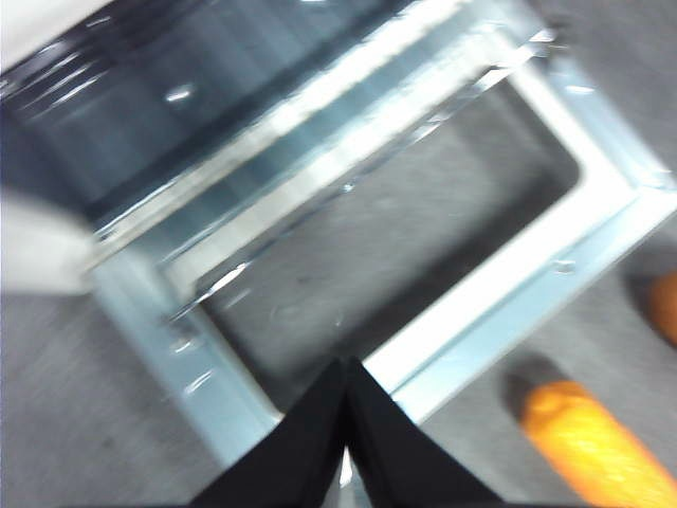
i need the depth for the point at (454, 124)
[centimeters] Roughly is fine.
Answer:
32 centimeters
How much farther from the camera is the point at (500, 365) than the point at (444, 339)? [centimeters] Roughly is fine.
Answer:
4 centimeters
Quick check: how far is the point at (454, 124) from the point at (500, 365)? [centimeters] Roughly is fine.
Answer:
16 centimeters
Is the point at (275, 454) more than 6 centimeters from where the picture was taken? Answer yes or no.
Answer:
yes
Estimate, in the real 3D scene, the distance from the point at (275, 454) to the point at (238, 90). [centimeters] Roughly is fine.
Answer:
27 centimeters
